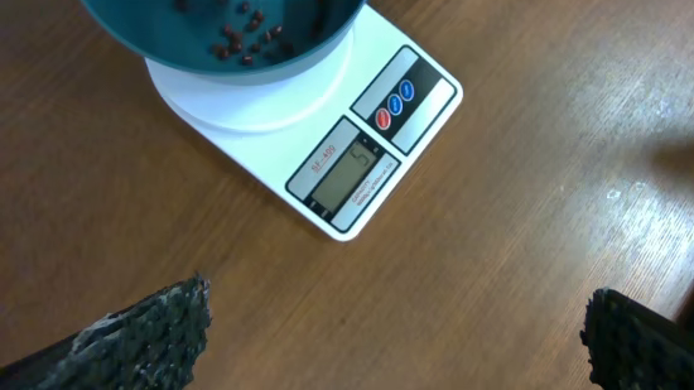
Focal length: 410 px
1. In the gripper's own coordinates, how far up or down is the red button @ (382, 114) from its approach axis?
The gripper should go 2.9 centimetres down.
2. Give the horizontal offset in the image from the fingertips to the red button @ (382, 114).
That's 1.6 centimetres left.
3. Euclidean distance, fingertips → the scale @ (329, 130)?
That's about 21.7 centimetres.
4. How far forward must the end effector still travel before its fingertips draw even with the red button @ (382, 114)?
Still 22.0 centimetres.
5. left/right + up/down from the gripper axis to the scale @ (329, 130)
Move the gripper 5.4 centimetres left and 3.7 centimetres down.
